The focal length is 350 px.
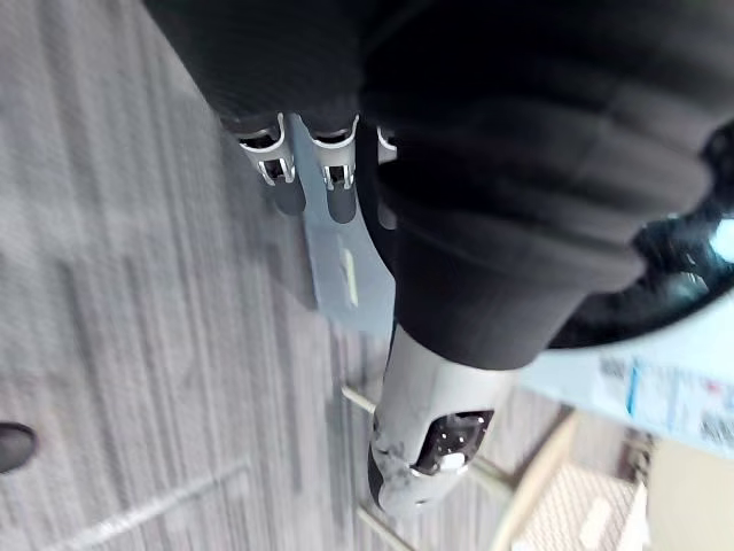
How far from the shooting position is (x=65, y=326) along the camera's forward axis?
44.3cm

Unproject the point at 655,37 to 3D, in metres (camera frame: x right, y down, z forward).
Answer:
(0.041, -0.037, 0.051)

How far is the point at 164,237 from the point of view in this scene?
0.500m

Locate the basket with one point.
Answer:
[574,518]

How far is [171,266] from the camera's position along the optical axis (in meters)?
0.513

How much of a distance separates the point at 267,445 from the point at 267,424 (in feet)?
0.157

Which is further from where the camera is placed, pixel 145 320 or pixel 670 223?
pixel 145 320

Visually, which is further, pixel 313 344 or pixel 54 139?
pixel 313 344

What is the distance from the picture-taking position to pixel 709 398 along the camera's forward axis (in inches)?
10.45

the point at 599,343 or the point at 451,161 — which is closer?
the point at 451,161

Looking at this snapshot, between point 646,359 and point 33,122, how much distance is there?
675mm

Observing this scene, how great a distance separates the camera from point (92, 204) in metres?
0.440

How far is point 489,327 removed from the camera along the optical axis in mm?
89

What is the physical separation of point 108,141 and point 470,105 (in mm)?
543

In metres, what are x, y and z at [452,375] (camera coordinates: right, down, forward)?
(0.022, 0.026, 0.101)

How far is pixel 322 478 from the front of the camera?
2.618 ft

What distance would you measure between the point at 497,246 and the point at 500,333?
0.028 metres

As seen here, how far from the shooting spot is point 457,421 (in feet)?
0.363
